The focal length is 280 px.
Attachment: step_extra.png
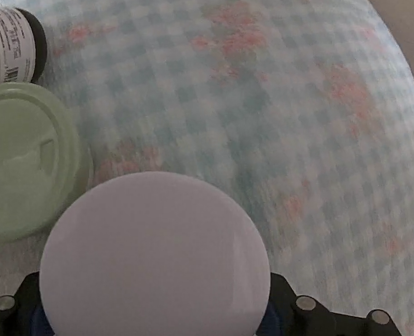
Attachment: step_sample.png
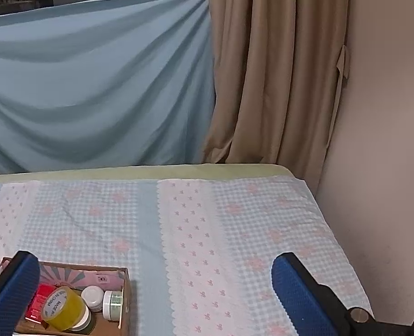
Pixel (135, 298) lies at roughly 575 mm from the camera.
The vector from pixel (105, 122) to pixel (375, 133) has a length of 1022 mm.
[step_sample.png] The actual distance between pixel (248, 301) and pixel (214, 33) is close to 776 mm.
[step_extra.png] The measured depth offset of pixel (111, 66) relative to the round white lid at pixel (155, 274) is 70 mm.
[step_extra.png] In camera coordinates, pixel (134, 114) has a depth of 139 mm.
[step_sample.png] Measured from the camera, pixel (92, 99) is 1023 mm away.
